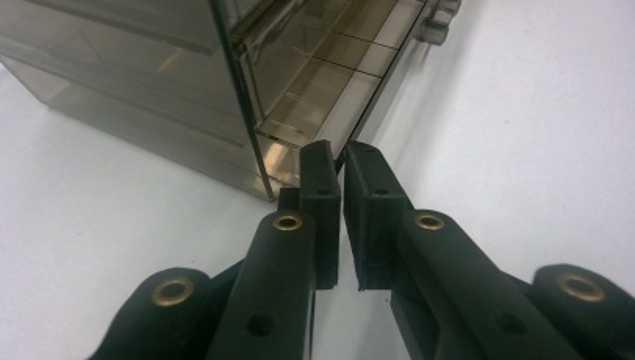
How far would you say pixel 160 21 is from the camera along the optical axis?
7.7 centimetres

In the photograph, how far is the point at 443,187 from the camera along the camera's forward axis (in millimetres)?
135

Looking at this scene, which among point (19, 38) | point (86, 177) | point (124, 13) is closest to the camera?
point (124, 13)

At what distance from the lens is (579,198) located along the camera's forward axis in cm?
13.1

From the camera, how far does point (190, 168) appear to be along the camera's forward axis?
5.69 inches

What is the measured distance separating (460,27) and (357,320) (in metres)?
0.17

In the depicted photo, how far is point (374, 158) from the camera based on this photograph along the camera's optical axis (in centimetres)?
9.5

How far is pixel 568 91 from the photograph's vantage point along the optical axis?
0.16 m

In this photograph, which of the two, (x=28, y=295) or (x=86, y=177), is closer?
(x=28, y=295)

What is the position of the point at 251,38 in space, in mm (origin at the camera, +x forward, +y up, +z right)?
(79, 33, -16)

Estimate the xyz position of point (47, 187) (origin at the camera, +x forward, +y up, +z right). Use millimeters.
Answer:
(142, -3, -114)

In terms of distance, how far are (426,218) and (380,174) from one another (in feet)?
0.06

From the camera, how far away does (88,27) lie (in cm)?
9.2

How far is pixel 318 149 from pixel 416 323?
0.180ft

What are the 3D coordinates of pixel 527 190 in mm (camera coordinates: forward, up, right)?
(133, -4, 83)

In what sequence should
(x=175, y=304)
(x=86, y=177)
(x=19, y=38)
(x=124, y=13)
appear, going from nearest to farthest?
(x=175, y=304)
(x=124, y=13)
(x=19, y=38)
(x=86, y=177)

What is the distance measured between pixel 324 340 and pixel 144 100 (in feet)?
0.32

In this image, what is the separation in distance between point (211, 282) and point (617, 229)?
142 mm

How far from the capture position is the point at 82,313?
0.11m

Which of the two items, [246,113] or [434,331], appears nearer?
[434,331]

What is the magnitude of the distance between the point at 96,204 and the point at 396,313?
0.12 metres

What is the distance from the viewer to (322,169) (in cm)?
9.1

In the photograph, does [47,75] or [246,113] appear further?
[47,75]
